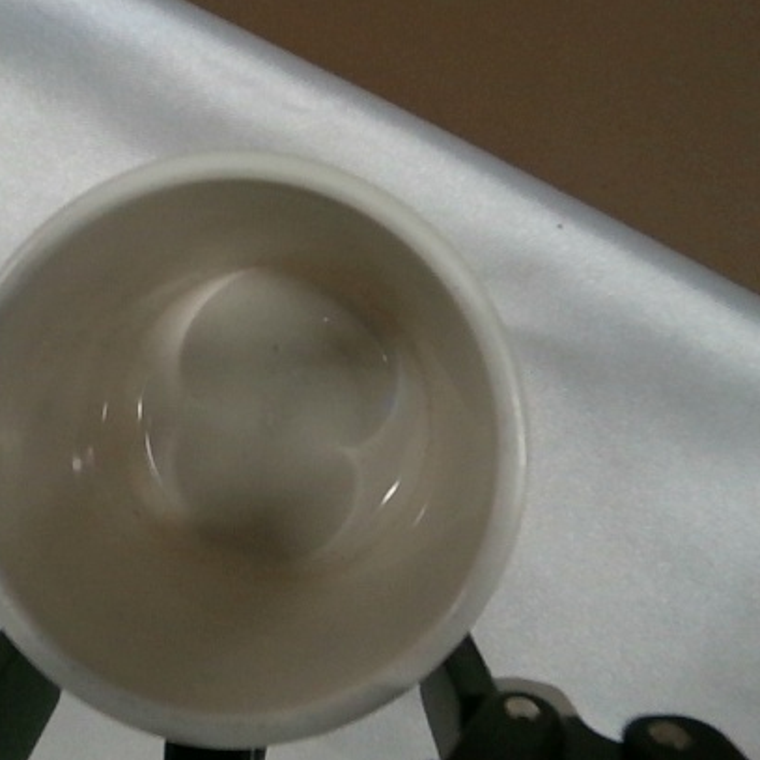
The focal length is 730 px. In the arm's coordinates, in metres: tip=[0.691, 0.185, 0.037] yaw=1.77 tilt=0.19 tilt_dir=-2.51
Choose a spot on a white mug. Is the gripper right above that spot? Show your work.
White mug: at (238, 434)
Going straight down, the gripper lands at: (238, 620)
Offset right in the image ~ -0.004 m
Offset up in the image ~ 0.042 m
Image right, in the arm's axes = (cos(yaw), sin(yaw)) = (cos(1.77), sin(1.77)) = (-0.198, 0.980)
Image up, in the arm's axes = (-sin(yaw), cos(yaw)) = (-0.980, -0.198)
Move = offset right * image right + offset up * image up = -0.004 * (-0.198, 0.980) + 0.042 * (-0.980, -0.198) = (-0.040, -0.012) m
Goal = tip + move = (0.691, 0.185) + (-0.040, -0.012) = (0.651, 0.173) m
Length of the move = sqrt((-0.040)**2 + (-0.012)**2) = 0.042 m
Lined up (within 0.02 m)? 0.042 >= 0.02, so no
